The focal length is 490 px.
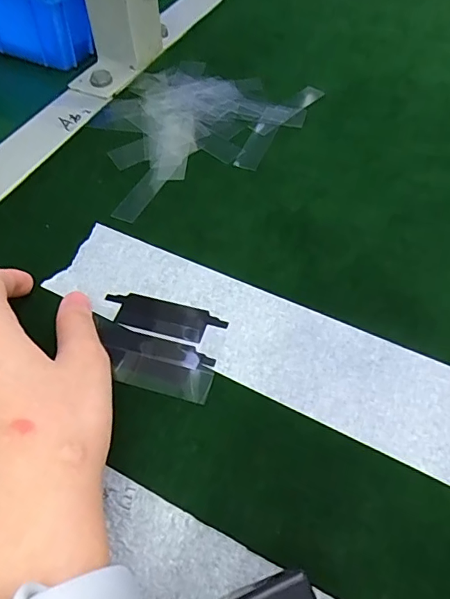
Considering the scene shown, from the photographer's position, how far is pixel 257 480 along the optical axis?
0.199 metres

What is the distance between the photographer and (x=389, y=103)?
0.349 m

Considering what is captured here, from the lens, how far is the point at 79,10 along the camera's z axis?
1.202 ft

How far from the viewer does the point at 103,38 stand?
37.0cm

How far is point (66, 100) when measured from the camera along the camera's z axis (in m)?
0.358

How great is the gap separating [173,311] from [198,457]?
73mm

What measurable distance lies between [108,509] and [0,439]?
0.064 m

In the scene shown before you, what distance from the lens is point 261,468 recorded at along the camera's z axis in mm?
201

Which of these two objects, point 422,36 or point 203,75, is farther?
point 422,36

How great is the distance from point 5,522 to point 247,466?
96mm

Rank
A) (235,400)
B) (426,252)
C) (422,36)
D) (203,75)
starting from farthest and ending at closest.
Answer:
(422,36) > (203,75) > (426,252) > (235,400)

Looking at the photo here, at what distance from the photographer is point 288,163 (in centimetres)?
30.9

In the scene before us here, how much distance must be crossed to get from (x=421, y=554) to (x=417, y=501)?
0.058 ft

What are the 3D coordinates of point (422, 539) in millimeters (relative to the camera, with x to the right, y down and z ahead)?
(71, 86, 185)

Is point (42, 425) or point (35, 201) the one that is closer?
point (42, 425)

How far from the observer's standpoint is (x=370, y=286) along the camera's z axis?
0.251 meters

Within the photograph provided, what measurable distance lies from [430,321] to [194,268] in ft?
0.394

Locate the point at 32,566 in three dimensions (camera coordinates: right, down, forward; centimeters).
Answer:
(-4.9, 6.7, 12.7)

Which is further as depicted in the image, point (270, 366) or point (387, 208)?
point (387, 208)

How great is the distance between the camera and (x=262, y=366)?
0.744 feet

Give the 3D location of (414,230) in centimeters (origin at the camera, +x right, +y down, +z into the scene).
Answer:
(10.6, -3.9, 27.6)

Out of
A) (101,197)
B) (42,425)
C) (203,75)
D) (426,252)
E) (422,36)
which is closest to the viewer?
(42,425)

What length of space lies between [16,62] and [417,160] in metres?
0.345
